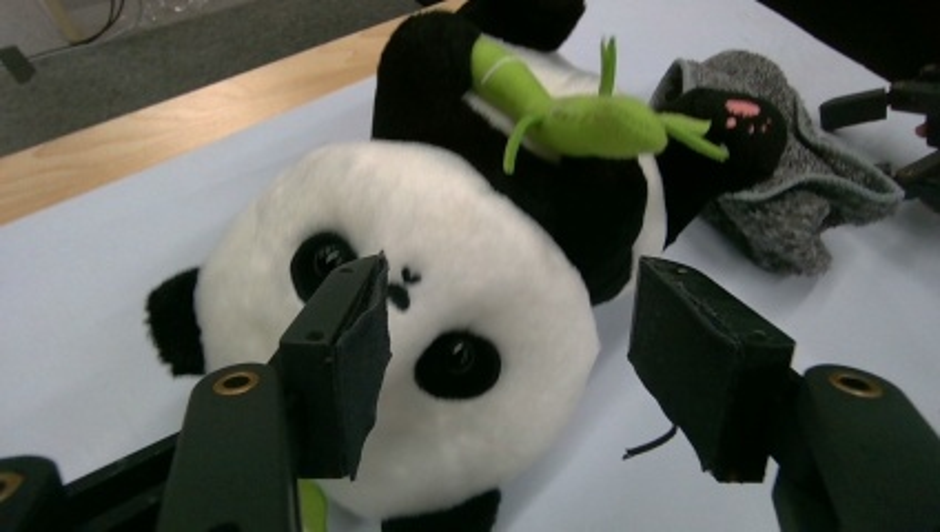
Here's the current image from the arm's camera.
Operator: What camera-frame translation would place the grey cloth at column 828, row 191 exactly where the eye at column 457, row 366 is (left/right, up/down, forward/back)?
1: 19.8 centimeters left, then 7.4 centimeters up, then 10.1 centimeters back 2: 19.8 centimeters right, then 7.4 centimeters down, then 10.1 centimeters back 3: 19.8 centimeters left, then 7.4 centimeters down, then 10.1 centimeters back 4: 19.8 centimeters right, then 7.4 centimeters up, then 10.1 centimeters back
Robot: 3
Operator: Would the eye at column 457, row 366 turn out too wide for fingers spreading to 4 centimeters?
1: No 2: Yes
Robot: 1
